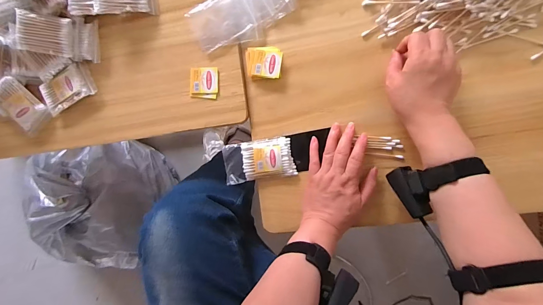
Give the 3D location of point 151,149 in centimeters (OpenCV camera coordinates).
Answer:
(-41.1, -1.1, 101.7)

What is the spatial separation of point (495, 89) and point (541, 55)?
71mm

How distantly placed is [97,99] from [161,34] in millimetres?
153

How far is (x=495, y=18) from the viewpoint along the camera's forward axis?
0.403m

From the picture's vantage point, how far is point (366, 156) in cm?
45.0

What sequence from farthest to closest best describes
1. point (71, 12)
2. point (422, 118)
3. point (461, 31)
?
point (71, 12) > point (461, 31) > point (422, 118)

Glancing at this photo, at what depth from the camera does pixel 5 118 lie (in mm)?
515

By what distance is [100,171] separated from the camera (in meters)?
0.827

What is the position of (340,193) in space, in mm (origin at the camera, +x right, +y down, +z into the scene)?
(98, 57, 418)

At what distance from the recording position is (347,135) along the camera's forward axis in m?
0.440

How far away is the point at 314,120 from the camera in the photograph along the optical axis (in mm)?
467

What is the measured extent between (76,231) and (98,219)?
130 millimetres

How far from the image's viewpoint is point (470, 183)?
13.26 inches

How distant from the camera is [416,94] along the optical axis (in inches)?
14.81

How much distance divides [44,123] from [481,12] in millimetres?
699

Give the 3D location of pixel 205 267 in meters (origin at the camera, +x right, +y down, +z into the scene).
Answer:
(-0.088, 0.155, 0.398)

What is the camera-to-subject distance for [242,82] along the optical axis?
46.8 cm

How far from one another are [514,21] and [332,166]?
0.321 meters

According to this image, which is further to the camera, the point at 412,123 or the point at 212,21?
the point at 212,21

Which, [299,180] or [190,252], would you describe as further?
[299,180]

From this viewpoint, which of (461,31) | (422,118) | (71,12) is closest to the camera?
(422,118)

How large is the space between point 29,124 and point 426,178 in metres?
0.624

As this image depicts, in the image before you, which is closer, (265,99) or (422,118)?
(422,118)
